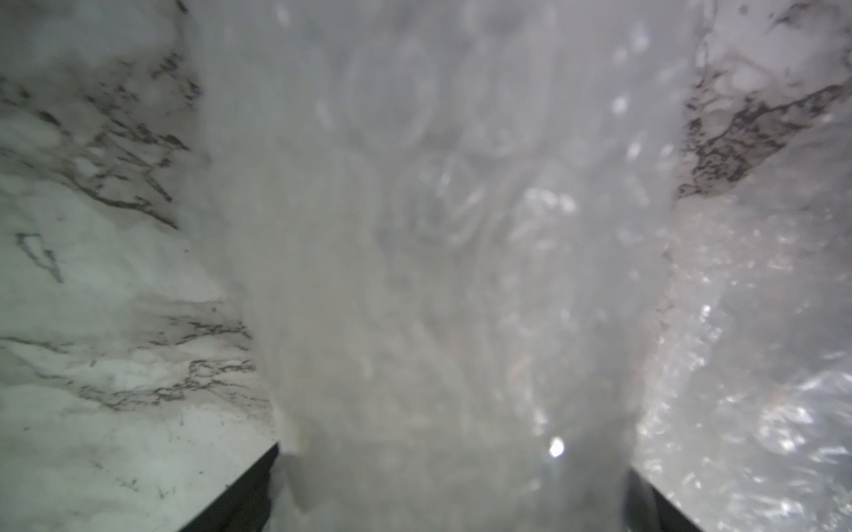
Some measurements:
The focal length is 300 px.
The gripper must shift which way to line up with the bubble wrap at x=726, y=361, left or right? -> Right, judging by the image.
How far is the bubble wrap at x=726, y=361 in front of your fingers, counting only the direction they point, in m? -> It's 0.036 m.
